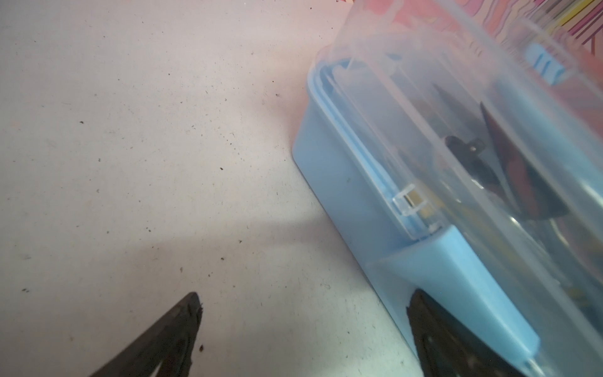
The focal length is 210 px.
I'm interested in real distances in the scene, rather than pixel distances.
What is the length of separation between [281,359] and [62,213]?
5.74 inches

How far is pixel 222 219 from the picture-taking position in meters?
0.14

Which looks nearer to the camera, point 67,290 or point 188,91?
point 67,290

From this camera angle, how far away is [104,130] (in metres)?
0.14

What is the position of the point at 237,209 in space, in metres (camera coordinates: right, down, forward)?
(-0.047, 0.016, 0.149)

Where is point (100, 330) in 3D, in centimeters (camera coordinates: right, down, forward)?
(-10.0, 6.7, 10.3)

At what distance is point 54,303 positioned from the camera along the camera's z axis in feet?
0.34

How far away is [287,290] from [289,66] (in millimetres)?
208

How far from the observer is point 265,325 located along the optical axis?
126 mm

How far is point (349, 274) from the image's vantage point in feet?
0.51

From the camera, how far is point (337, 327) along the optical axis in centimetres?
13.9

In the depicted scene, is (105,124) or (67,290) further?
(105,124)

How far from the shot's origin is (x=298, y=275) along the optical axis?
14.4 centimetres

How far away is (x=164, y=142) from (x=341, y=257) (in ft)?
0.50

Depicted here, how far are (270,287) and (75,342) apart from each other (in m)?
0.09

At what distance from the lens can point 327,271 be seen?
152 millimetres

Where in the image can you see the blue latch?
[457, 261]

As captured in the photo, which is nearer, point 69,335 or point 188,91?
point 69,335
